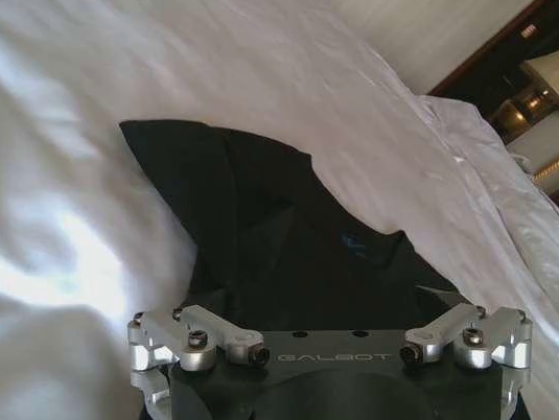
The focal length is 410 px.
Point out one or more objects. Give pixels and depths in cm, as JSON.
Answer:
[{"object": "T-shirt", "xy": [276, 237], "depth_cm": 33.5}]

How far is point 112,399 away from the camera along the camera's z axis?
191 mm

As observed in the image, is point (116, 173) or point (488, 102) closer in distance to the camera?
point (116, 173)

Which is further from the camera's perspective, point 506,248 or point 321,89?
point 506,248

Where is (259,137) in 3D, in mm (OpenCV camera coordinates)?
(-18, -69, 395)

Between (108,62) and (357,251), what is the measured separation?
28.9 cm

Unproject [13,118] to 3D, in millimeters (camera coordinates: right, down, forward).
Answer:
(-152, -52, 241)

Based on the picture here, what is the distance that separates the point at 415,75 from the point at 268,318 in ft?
11.785

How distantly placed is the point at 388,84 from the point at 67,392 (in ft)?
3.726

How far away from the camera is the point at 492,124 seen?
94.23 inches

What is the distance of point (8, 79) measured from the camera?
255mm

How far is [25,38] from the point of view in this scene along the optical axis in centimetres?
28.5

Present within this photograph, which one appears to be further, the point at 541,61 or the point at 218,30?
the point at 541,61

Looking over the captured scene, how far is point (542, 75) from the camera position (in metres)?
2.104

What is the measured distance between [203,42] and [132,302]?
33.6 cm

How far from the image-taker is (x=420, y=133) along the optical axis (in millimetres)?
1011

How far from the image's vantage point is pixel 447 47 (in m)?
3.293

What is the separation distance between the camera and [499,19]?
3.130m
